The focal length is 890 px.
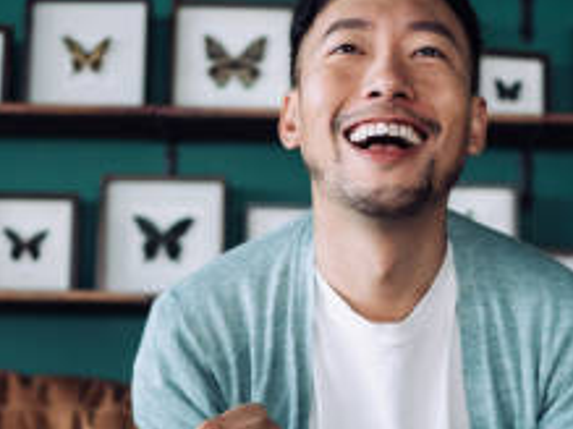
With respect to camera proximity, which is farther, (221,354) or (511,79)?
(511,79)

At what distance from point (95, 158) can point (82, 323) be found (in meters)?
0.50

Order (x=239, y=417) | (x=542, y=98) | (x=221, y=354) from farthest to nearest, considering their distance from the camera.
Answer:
(x=542, y=98)
(x=221, y=354)
(x=239, y=417)

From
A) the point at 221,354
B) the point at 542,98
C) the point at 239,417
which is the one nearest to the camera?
the point at 239,417

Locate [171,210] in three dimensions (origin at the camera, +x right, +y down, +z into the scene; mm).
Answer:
(-332, -4, 2638)

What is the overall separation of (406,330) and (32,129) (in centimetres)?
189

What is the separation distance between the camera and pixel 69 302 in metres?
2.47

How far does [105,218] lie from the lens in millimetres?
2632

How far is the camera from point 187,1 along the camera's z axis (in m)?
2.74

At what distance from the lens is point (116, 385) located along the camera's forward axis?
172cm

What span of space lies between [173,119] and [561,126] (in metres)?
1.09

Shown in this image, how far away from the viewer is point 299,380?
1.05m

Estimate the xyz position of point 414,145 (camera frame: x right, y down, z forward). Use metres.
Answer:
(0.15, -0.08, 1.04)

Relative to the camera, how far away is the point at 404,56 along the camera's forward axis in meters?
1.08

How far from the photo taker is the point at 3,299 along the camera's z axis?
245cm

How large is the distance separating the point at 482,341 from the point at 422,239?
145mm

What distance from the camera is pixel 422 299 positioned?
111cm

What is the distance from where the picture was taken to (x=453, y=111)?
106cm

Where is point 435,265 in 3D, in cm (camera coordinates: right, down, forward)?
(19, 7, 113)

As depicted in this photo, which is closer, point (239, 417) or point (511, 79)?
point (239, 417)

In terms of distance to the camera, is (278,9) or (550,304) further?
(278,9)

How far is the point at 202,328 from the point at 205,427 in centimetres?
29

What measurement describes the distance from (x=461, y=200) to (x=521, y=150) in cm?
29
